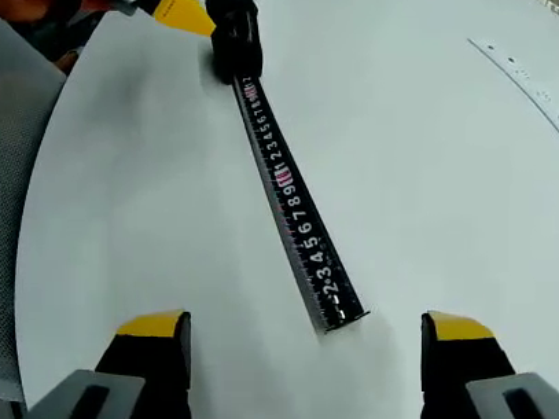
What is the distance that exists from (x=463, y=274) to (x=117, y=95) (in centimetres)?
37.3

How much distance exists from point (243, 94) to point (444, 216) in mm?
194

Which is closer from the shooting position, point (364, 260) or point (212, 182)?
point (364, 260)

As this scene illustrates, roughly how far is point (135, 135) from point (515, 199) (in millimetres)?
339

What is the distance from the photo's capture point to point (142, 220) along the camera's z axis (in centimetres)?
20.2

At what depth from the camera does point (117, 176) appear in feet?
0.73

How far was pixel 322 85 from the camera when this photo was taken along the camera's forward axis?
252mm

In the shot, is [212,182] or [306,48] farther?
[306,48]

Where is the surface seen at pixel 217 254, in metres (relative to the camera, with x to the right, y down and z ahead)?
(-0.040, 0.030, 0.185)

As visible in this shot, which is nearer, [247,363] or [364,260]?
[247,363]

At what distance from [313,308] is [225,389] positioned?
73mm

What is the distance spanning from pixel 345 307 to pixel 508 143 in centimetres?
21.7

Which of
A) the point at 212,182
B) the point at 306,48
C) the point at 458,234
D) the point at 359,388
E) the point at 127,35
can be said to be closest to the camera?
the point at 359,388

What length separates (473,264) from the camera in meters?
0.16

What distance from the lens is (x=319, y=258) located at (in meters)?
0.17

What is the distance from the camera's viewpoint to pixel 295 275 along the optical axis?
0.573 ft

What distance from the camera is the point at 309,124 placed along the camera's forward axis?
23.1cm

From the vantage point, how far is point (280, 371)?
0.15 meters

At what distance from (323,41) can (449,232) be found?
24.7 cm

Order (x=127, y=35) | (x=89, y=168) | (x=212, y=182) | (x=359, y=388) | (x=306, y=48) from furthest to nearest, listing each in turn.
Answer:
1. (x=127, y=35)
2. (x=306, y=48)
3. (x=89, y=168)
4. (x=212, y=182)
5. (x=359, y=388)

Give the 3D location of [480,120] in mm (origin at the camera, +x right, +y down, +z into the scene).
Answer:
(190, -81, 220)

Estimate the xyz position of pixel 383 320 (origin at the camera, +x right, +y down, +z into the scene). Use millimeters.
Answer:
(60, 67, 157)

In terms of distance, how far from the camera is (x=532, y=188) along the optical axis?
7.15 inches
